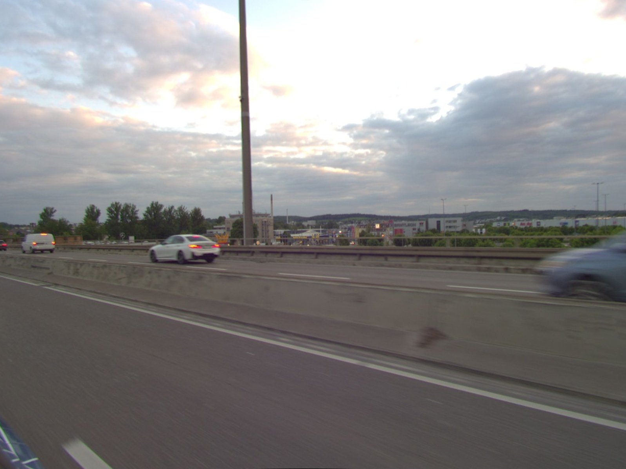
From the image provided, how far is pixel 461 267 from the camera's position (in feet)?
45.0

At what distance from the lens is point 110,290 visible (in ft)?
35.5

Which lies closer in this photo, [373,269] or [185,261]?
[373,269]

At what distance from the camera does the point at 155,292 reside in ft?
32.1

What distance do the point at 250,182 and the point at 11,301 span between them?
70.4 ft

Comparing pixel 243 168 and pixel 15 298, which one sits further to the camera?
pixel 243 168

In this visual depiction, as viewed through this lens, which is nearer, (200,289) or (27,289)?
(200,289)

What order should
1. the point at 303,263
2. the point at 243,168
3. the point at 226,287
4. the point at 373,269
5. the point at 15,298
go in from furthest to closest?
the point at 243,168 → the point at 303,263 → the point at 373,269 → the point at 15,298 → the point at 226,287

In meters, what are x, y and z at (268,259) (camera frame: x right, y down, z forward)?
(-2.25, 1.24, 20.07)

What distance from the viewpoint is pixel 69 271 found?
14.2 m

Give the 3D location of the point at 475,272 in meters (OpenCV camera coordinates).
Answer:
(5.39, 1.23, 12.94)

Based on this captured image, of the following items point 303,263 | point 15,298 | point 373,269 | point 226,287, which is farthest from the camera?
point 303,263

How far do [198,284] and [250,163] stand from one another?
22.5 m

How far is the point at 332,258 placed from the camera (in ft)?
59.7

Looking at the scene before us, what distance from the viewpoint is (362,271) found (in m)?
14.2

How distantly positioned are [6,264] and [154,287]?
16071 mm

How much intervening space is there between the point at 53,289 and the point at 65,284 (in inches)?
19.7

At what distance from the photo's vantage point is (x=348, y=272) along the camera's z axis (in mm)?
13783

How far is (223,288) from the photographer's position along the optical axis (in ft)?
26.8

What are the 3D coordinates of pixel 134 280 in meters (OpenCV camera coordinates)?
(-4.94, 1.23, 10.76)

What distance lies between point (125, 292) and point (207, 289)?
312 centimetres

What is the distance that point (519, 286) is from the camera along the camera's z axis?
370 inches

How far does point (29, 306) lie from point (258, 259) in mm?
12362
